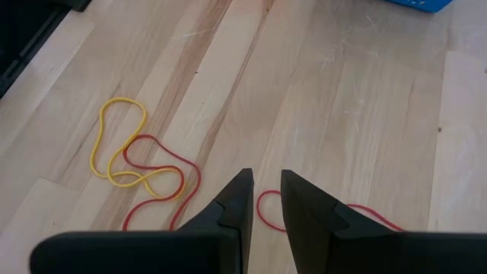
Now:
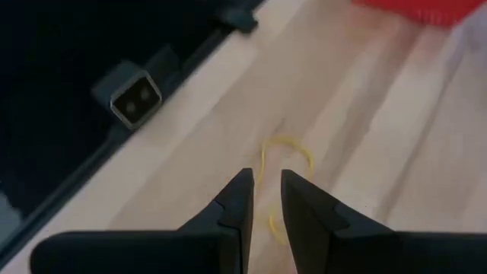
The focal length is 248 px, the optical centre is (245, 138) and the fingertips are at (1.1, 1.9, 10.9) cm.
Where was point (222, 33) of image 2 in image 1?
[60, 15]
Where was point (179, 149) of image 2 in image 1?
[22, 135]
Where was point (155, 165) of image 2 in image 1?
out of view
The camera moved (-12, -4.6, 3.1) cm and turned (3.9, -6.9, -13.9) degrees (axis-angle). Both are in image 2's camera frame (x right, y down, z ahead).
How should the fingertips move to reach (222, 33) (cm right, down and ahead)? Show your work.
Same point in image 1: (60, 15)
Lens distortion: small
Without the rotation = (60, 15) rotated by (-3.9, 6.9, 13.9) degrees = (136, 10)
Shift in x = 136 - 222 = -86 px
Pixels from centre = 136 - 245 = -109 px
Depth = (focal length × move right - pixels from centre × move ahead) / shift = (248 × (-12) - (-109) × 3.1) / (-86) = (-2976 - (-337.9)) / (-86) = -2638.1 / (-86) = 30.7 cm
Right of the camera = (x - centre x) × depth / focal length = (222 - 245) × 30.7 / 248 = -2.8 cm
Down from the camera = (y - centre y) × depth / focal length = (33 - 138) × 30.7 / 248 = -13.0 cm
Offset = (right, down, depth) - fingertips = (-2.8, -13.0, 30.7) - (1.1, 1.9, 10.9) = (-3.9, -14.9, 19.8) cm
Between the fingers? no
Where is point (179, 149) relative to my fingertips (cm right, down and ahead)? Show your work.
Same point in image 1: (22, 135)
Lens distortion: small
Without the rotation = (22, 135) rotated by (-3.9, 6.9, 13.9) degrees = (76, 106)
Shift in x = 76 - 179 = -103 px
Pixels from centre = 76 - 245 = -169 px
Depth = (focal length × move right - pixels from centre × move ahead) / shift = (248 × (-12) - (-169) × 3.1) / (-103) = (-2976 - (-523.9)) / (-103) = -2452.1 / (-103) = 23.8 cm
Right of the camera = (x - centre x) × depth / focal length = (179 - 245) × 23.8 / 248 = -6.3 cm
Down from the camera = (y - centre y) × depth / focal length = (149 - 138) × 23.8 / 248 = 1.1 cm
Offset = (right, down, depth) - fingertips = (-6.3, 1.1, 23.8) - (1.1, 1.9, 10.9) = (-7.4, -0.8, 12.9) cm
Between the fingers? no
